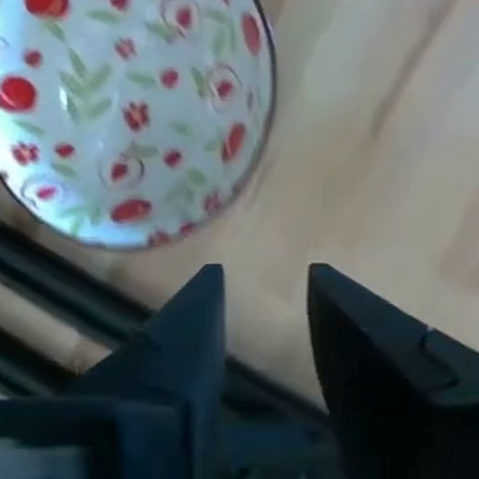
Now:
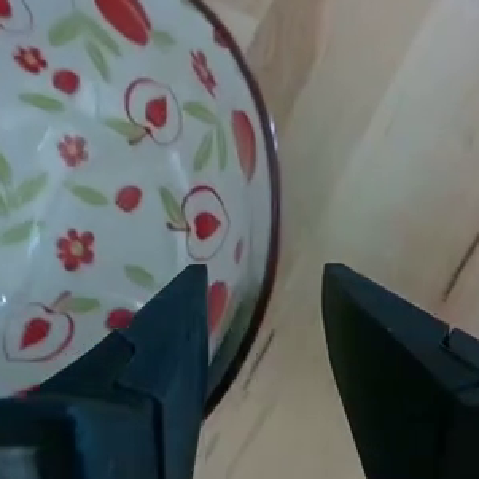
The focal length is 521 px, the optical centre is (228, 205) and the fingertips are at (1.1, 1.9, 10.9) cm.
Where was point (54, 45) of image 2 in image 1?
out of view
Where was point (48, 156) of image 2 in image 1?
[109, 54]
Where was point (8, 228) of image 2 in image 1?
[90, 105]
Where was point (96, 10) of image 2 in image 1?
out of view
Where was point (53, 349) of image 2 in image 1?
[133, 180]
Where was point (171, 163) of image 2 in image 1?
[196, 50]
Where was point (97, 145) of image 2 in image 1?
[143, 43]
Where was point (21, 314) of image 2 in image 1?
[108, 160]
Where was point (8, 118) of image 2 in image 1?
[82, 29]
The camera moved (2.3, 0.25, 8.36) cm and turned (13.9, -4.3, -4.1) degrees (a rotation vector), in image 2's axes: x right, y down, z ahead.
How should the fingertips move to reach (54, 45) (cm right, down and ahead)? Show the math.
In image 1: out of view, so can't triangulate
Estimated depth ~ 13.7 cm
Right of the camera = (x - centre x) * depth / focal length = (54 - 228) * 13.7 / 521 = -4.6 cm
Down from the camera = (y - centre y) * depth / focal length = (45 - 205) * 13.7 / 521 = -4.2 cm
Offset = (right, down, depth) - fingertips = (-4.6, -4.2, 13.7) - (1.1, 1.9, 10.9) = (-5.7, -6.1, 2.8) cm
Is that point where the fingertips would close? no
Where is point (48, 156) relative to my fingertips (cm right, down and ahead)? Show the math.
In image 1: (109, 54)
Lens distortion: small
With the camera's turn undone = (109, 54) rotated by (-13.9, 4.3, 4.1) degrees = (160, 179)
Disparity in x = 160 - 48 = 112 px
Pixels from centre = 160 - 228 = -68 px
Depth = (focal length * move right - pixels from centre * move ahead) / disparity = (521 * 2.3 - (-68) * 8.36) / 112 = (1198.3 - (-568.48)) / 112 = 1766.78 / 112 = 15.8 cm
Right of the camera = (x - centre x) * depth / focal length = (48 - 228) * 15.8 / 521 = -5.5 cm
Down from the camera = (y - centre y) * depth / focal length = (156 - 205) * 15.8 / 521 = -1.5 cm
Offset = (right, down, depth) - fingertips = (-5.5, -1.5, 15.8) - (1.1, 1.9, 10.9) = (-6.6, -3.4, 4.9) cm
Is that point where the fingertips would close? no
